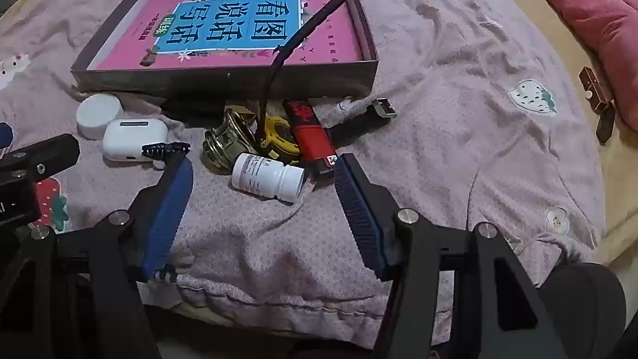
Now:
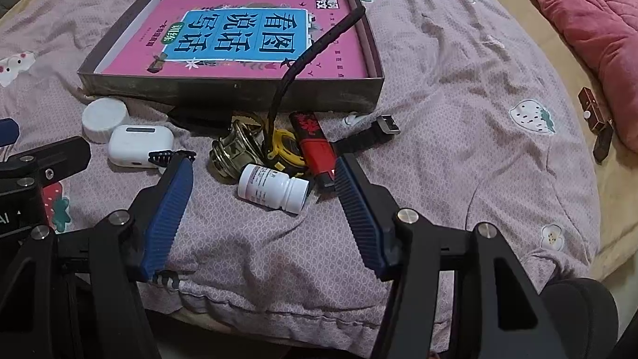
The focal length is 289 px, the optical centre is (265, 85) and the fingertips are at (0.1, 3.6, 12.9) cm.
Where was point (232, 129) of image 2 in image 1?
[225, 119]
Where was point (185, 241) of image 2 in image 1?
[180, 234]
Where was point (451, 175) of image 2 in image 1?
[450, 159]
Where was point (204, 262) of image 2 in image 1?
[200, 255]
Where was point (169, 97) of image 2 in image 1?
[162, 89]
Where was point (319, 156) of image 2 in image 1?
[313, 143]
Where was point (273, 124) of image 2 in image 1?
[265, 112]
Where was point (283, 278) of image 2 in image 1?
[279, 268]
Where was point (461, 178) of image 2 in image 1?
[461, 161]
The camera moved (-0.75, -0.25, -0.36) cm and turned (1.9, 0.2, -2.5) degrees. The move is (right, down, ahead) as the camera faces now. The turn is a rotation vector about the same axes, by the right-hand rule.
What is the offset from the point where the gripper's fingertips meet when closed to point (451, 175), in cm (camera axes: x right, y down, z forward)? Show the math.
In image 1: (450, 159)
Lens distortion: too large to triangulate
Depth: about 18.9 cm
Right of the camera: about 14.9 cm
Down from the camera: about 7.3 cm
From the fingertips = (right, down, depth) - fingertips = (14.9, 7.3, 18.9) - (0.1, 3.6, 12.9) = (14.8, 3.7, 6.0) cm
Between the fingers? no
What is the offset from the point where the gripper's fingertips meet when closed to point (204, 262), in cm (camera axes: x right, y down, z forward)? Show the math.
In image 1: (200, 255)
Lens distortion: too large to triangulate
Depth: about 15.7 cm
Right of the camera: about -3.9 cm
Down from the camera: about 11.4 cm
From the fingertips = (right, down, depth) - fingertips = (-3.9, 11.4, 15.7) - (0.1, 3.6, 12.9) = (-4.0, 7.8, 2.8) cm
Between the fingers? no
